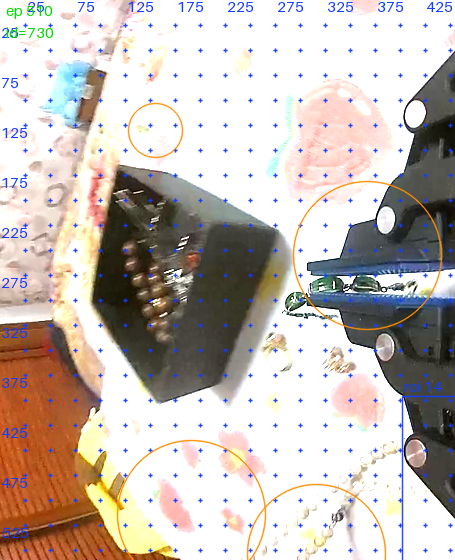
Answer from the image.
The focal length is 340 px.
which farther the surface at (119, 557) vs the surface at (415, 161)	the surface at (119, 557)
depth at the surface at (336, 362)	7.0 inches
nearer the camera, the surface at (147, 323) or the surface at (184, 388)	the surface at (184, 388)
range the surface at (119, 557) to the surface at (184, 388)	33.0 inches
